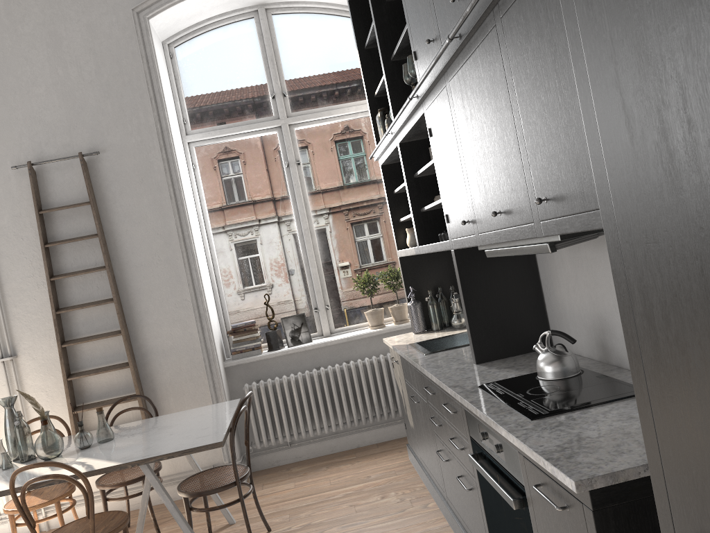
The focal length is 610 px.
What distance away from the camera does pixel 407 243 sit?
4.50 metres

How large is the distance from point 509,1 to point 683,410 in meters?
1.32

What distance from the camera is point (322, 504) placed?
13.6 ft

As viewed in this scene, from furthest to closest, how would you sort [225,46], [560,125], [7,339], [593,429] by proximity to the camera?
1. [225,46]
2. [7,339]
3. [593,429]
4. [560,125]

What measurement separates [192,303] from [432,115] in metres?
2.69

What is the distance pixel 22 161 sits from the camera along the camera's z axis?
15.5ft

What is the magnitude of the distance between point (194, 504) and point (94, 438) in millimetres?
1097

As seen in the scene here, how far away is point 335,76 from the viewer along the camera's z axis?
547 centimetres

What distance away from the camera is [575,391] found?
221cm

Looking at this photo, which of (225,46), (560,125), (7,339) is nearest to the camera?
(560,125)

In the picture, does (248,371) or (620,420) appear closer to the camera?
(620,420)

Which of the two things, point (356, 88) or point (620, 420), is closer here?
point (620, 420)

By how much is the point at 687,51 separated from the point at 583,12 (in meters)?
0.29

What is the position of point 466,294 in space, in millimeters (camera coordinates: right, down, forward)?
(550, 113, 3041)

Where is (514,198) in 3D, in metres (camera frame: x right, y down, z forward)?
(0.55, -0.25, 2.12)

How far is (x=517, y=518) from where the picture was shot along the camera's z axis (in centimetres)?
214

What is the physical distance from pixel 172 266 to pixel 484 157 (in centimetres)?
318

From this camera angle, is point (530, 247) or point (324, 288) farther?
point (324, 288)

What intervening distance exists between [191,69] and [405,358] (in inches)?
130

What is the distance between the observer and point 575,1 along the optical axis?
110 centimetres

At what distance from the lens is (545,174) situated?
6.02 ft

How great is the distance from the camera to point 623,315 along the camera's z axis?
116 centimetres

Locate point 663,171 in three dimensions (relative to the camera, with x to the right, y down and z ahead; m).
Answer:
(0.48, -0.16, 0.95)
